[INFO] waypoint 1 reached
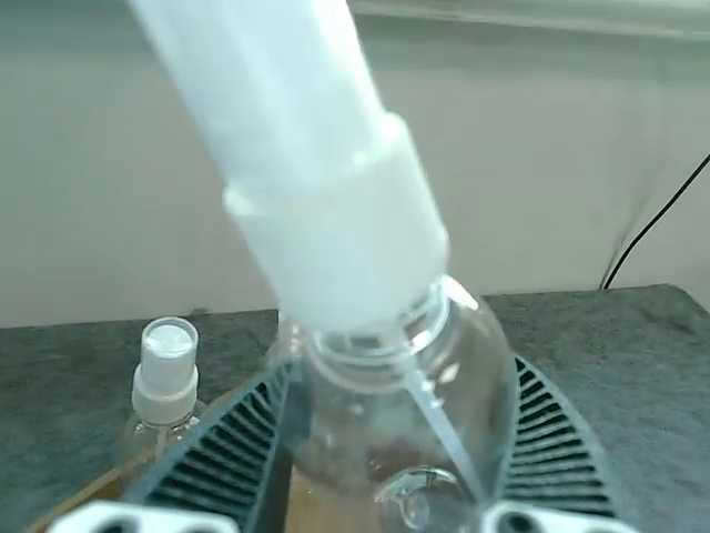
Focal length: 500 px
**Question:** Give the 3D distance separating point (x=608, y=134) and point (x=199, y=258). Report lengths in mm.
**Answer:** It's about 335 mm.

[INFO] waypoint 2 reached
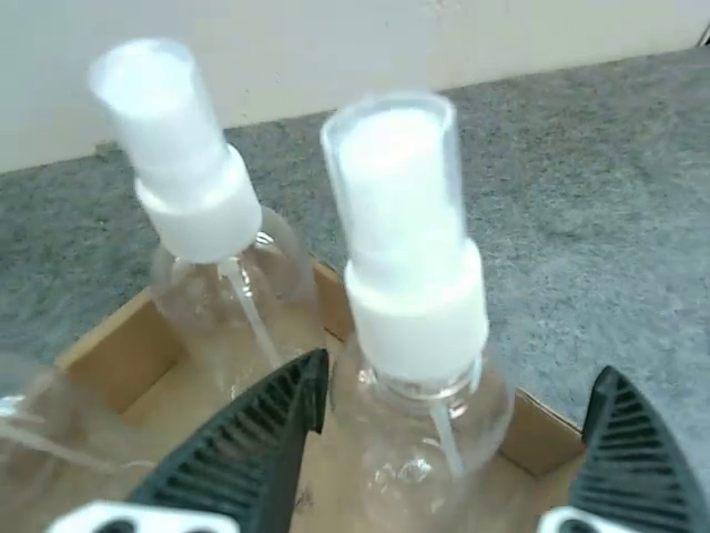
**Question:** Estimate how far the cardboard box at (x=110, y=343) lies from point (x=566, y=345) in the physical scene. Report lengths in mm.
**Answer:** Best guess: 175 mm.

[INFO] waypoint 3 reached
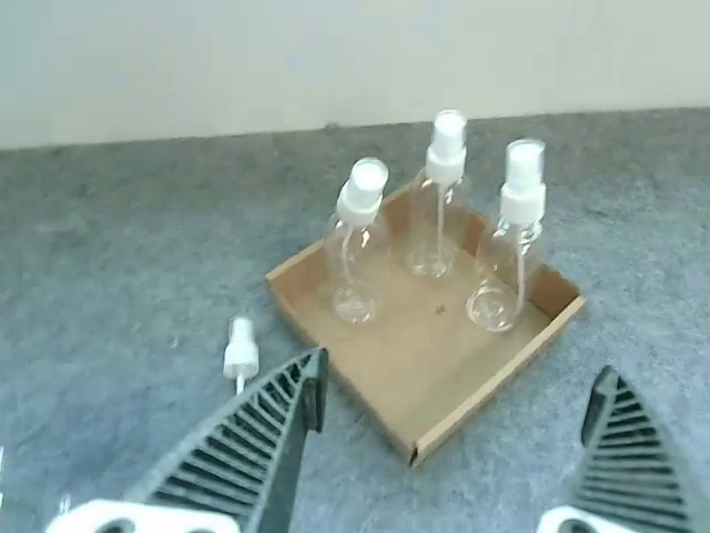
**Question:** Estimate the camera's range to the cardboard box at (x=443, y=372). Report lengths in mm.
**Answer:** 340 mm, roughly.

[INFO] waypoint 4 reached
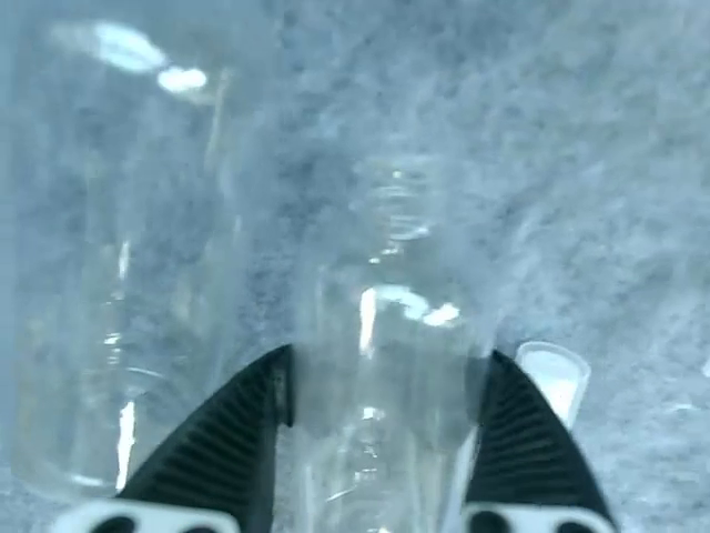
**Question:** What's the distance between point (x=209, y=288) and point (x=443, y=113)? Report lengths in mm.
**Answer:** ~65 mm

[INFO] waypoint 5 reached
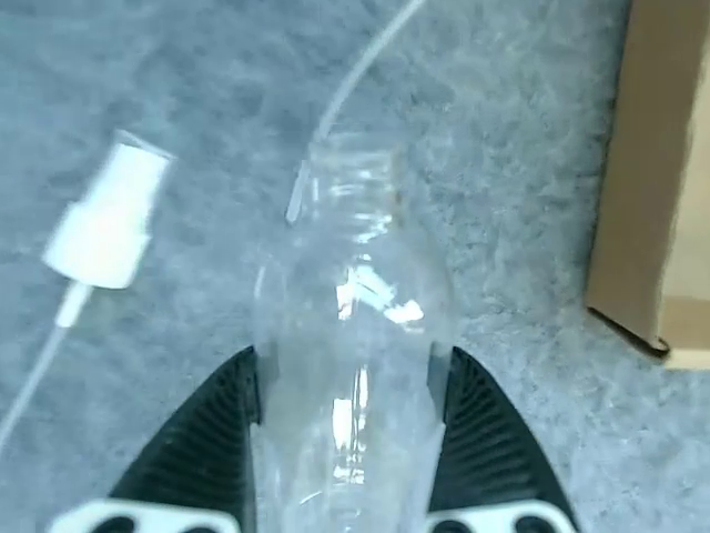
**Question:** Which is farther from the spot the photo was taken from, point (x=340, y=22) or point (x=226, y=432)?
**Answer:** I'd go with point (x=340, y=22).

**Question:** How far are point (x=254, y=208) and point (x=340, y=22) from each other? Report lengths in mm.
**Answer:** It's about 60 mm.

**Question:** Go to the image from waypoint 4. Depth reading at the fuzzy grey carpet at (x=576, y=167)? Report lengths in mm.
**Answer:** Depth: 105 mm.

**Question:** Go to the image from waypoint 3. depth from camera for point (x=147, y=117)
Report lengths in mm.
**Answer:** 473 mm or so.

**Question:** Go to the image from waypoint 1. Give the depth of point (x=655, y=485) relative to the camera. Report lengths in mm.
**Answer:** Somewhere near 295 mm.

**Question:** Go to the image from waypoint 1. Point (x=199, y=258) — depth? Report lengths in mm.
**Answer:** Approximately 406 mm.

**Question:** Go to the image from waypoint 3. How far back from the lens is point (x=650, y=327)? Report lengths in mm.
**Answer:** The depth is 357 mm.

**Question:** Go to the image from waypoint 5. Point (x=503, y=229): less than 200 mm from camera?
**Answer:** Yes.

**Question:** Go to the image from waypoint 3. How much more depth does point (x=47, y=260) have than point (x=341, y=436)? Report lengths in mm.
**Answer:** I'd say 89 mm.

